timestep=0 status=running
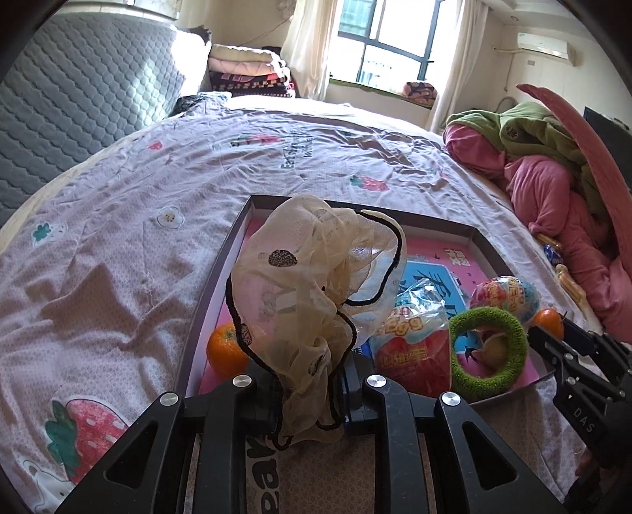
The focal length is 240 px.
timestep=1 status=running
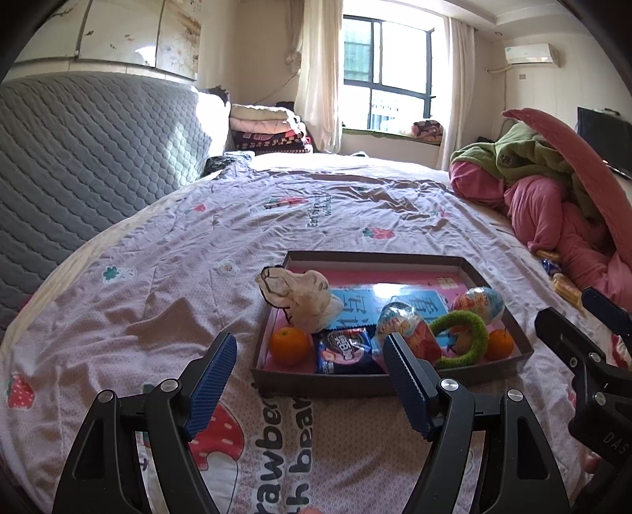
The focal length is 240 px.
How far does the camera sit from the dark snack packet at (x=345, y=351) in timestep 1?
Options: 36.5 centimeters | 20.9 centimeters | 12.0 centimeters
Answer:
20.9 centimeters
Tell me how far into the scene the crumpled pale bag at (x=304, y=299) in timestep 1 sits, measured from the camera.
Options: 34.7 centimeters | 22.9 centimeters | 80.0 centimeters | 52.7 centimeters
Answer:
22.9 centimeters
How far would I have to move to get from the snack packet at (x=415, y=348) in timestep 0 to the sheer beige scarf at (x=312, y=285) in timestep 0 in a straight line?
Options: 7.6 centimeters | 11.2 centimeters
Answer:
7.6 centimeters
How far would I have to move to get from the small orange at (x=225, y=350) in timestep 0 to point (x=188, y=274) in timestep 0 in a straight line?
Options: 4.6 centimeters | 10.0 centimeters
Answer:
10.0 centimeters
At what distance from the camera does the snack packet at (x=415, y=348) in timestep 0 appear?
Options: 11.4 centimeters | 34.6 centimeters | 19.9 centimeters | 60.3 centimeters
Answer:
11.4 centimeters
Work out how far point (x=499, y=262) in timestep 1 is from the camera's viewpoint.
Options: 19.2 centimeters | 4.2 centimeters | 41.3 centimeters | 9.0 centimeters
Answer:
41.3 centimeters
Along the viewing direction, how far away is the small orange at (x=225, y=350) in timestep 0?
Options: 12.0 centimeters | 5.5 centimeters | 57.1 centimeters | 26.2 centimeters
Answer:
12.0 centimeters
